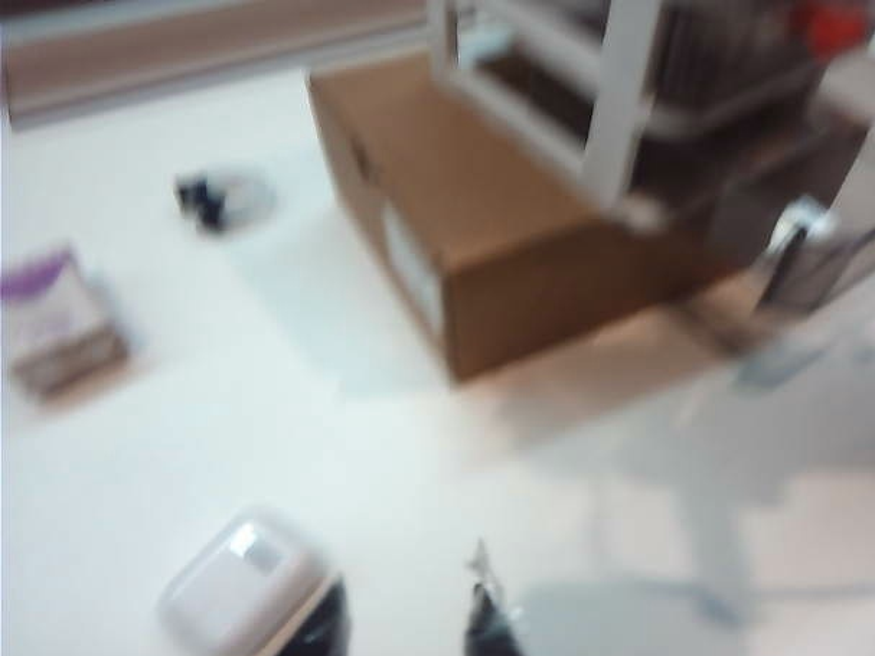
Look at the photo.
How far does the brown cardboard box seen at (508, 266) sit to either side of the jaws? Right 2.2 centimetres
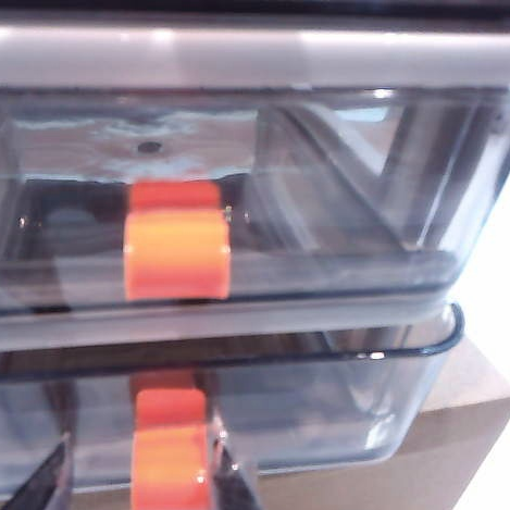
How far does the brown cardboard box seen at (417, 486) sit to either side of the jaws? Right 8.8 centimetres
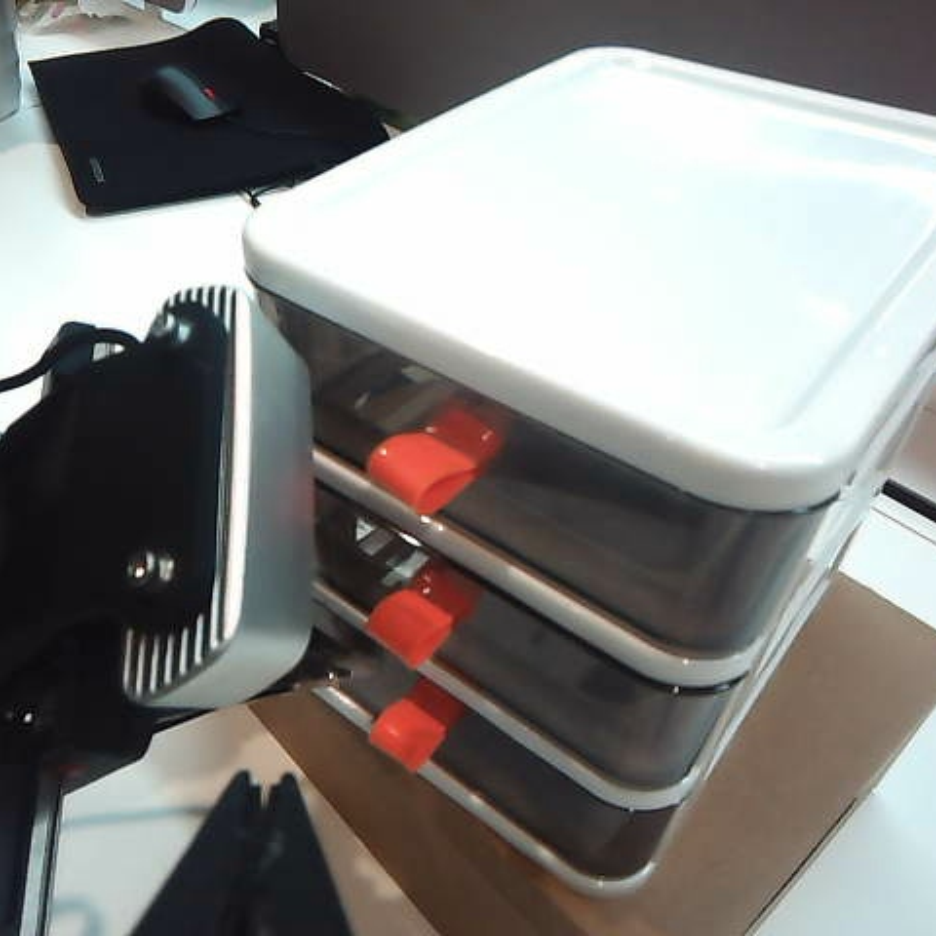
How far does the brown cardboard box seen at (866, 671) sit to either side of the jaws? Right 17.6 centimetres
